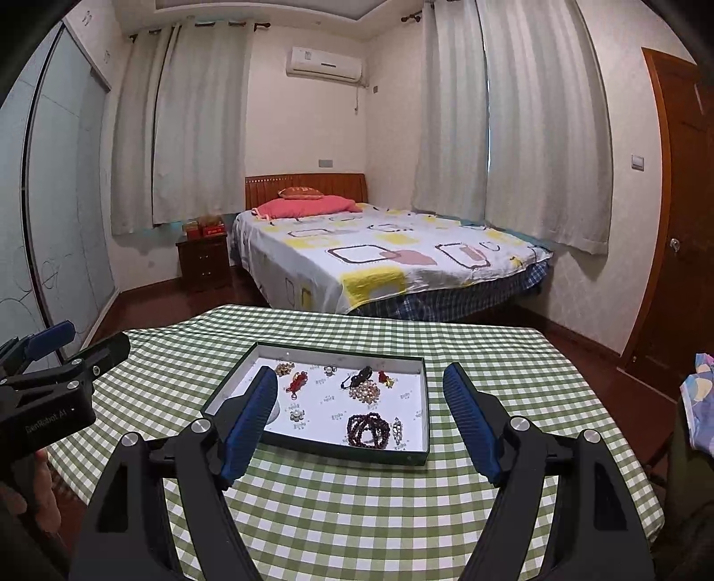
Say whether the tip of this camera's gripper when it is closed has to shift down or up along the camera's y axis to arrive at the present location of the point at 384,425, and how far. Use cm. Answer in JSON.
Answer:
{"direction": "down", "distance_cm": 14.7}

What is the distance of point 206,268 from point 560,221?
8.834 ft

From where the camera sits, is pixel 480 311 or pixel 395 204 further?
pixel 395 204

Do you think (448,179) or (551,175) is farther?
(448,179)

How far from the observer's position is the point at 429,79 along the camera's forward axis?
5.725 ft

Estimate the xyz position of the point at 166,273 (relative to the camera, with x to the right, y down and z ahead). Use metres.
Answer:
(-1.920, -0.259, 2.205)

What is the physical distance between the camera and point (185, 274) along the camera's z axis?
2.014 meters

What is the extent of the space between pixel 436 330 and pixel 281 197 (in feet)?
7.334

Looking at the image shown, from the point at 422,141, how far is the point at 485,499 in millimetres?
2426

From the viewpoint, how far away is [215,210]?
219.8 centimetres

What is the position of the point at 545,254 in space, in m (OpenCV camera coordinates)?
(1.148, -0.279, 1.406)

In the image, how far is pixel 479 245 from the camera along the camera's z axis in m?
1.331

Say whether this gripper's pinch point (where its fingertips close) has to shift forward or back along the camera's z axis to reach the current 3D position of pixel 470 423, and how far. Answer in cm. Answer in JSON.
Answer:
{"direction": "back", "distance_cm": 4.1}

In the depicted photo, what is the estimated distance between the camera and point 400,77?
2126 mm

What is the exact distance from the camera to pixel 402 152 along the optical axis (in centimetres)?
243.7

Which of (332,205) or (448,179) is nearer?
(448,179)

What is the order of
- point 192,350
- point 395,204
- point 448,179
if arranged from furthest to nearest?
point 395,204 → point 448,179 → point 192,350

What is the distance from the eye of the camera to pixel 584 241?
1.181m

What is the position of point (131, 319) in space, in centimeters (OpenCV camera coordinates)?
(-187.4, 16.1, 164.9)

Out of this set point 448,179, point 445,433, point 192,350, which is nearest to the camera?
point 445,433

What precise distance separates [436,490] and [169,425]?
1.364 ft

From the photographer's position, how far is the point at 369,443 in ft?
1.149

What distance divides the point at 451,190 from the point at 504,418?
217.3 cm

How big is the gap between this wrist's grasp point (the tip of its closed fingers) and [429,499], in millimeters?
259

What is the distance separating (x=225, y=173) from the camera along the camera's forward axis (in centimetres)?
213.4

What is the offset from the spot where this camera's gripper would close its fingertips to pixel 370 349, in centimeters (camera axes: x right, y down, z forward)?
(1.9, 7.1, 45.6)

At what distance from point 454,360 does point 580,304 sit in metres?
1.452
